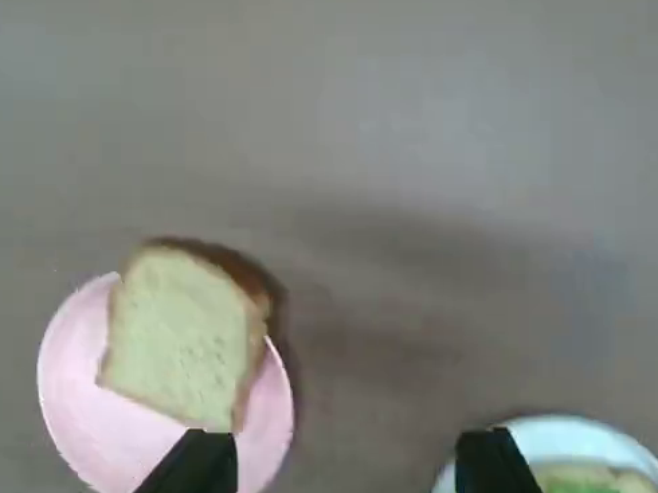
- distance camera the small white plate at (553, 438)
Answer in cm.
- 38.3 centimetres
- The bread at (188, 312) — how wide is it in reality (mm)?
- 114 millimetres
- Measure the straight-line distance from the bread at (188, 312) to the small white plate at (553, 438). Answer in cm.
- 27.6 centimetres
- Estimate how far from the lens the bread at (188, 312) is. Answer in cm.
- 34.6 centimetres
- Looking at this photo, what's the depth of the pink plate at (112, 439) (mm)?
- 410 millimetres
